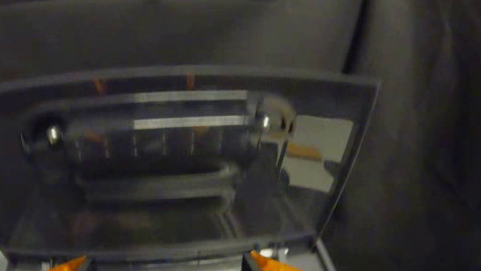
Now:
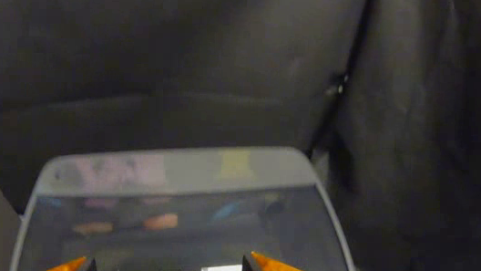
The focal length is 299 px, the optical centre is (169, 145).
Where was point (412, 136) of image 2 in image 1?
[402, 163]
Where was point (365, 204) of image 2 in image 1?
[354, 232]
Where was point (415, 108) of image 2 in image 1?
[407, 135]
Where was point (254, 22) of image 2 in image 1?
[240, 49]
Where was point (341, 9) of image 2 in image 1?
[330, 34]
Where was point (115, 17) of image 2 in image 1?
[92, 45]
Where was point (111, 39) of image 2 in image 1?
[88, 68]
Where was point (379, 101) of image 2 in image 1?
[368, 129]
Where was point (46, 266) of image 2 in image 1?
out of view
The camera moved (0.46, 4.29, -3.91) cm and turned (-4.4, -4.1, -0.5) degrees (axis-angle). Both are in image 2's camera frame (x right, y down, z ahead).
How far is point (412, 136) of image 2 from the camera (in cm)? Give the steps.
In image 1: (402, 163)
Lens distortion: too large to triangulate
Depth by eye ~ 59.0 cm
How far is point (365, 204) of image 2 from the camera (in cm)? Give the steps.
In image 1: (354, 232)
Lens distortion: too large to triangulate
Depth by eye ~ 78.4 cm
